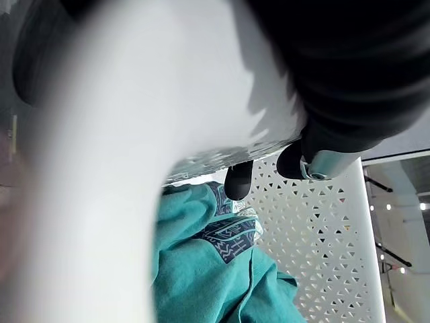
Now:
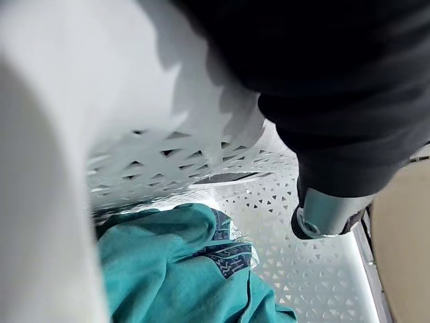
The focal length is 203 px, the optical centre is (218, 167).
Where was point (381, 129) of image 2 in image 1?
on the gripper
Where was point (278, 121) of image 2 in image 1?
on the gripper
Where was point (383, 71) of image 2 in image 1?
on the gripper
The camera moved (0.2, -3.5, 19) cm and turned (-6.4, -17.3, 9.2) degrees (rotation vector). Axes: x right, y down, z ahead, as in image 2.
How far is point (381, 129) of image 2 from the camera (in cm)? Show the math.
Same point in image 1: it moves with the camera, so can't triangulate
Depth ≈ 6.1 cm
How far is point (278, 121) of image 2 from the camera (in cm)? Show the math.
Same point in image 1: it moves with the camera, so can't triangulate
Depth ≈ 7.6 cm
